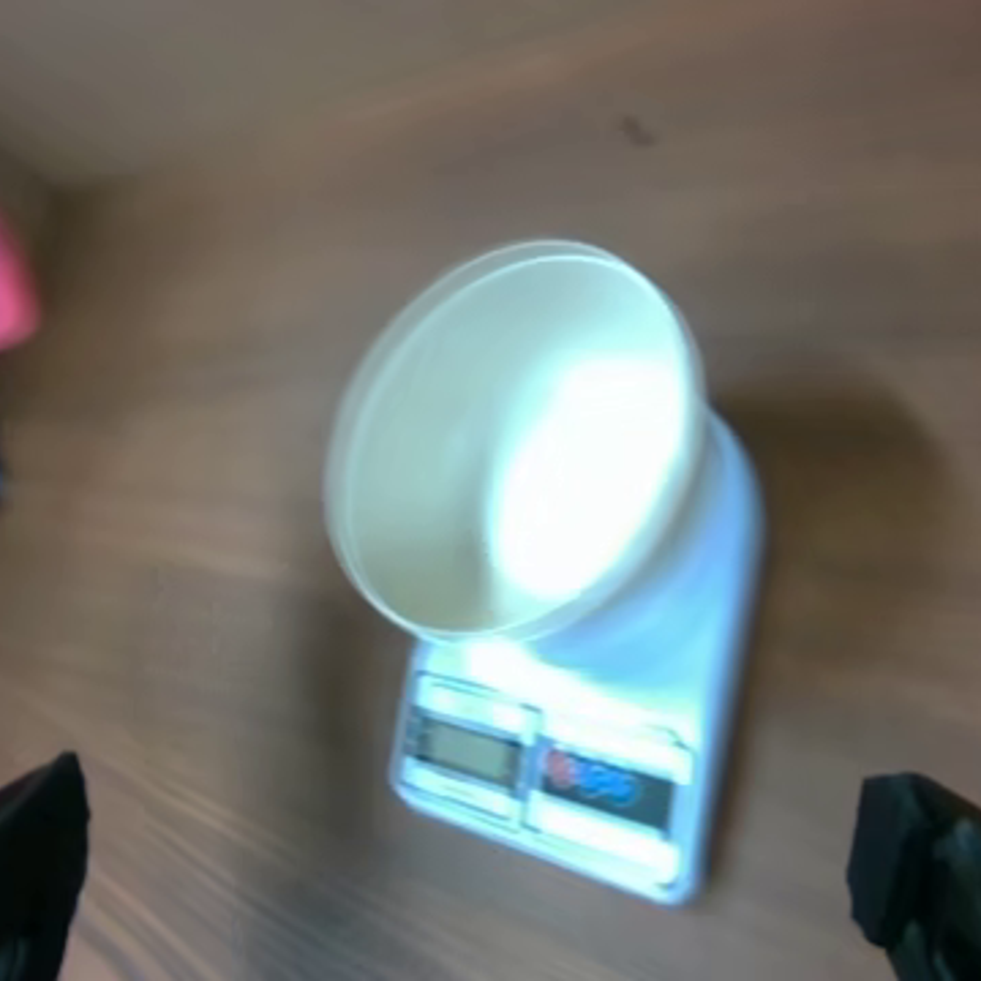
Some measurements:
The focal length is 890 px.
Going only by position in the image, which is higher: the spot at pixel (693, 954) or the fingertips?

the fingertips

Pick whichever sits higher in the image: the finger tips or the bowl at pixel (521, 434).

the bowl at pixel (521, 434)

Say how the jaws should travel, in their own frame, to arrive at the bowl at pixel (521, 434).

right 0.6 in, down 3.2 in, forward 12.7 in

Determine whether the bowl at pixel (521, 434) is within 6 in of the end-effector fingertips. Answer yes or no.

no

